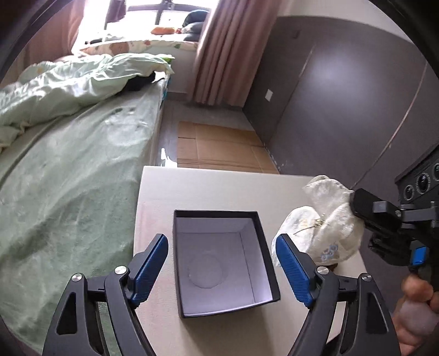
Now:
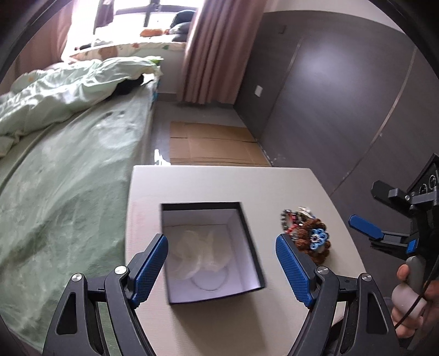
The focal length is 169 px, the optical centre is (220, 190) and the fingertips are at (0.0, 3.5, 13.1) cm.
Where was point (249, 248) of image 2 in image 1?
[263, 259]
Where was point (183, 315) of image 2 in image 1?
[196, 329]
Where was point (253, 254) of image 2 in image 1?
[266, 266]
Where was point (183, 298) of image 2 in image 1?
[196, 311]
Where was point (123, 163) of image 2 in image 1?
[132, 163]
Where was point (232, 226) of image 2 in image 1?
[245, 236]
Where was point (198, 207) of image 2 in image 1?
[212, 215]
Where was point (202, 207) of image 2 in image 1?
[217, 215]
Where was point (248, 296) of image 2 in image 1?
[260, 310]
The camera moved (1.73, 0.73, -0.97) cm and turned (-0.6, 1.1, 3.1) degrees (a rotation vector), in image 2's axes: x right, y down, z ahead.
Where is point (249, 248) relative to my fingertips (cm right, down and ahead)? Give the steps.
Match in image 1: (263, 259)
Lens distortion: too large to triangulate
Depth: about 18.6 cm
Right of the camera: about 3.4 cm
Down from the camera: about 6.7 cm
Offset = (right, down, depth) - fingertips = (3.4, 6.7, 18.6) - (0.0, 3.5, 13.1) = (3.4, 3.2, 5.5) cm
Between the fingers? no
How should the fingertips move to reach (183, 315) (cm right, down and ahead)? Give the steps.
Match in image 1: (196, 329)
Lens distortion: too large to triangulate
Depth: about 15.7 cm
Right of the camera: about -4.3 cm
Down from the camera: about 14.9 cm
Offset = (right, down, depth) - fingertips = (-4.3, 14.9, 15.7) - (0.0, 3.5, 13.1) = (-4.3, 11.4, 2.6) cm
Between the fingers? no
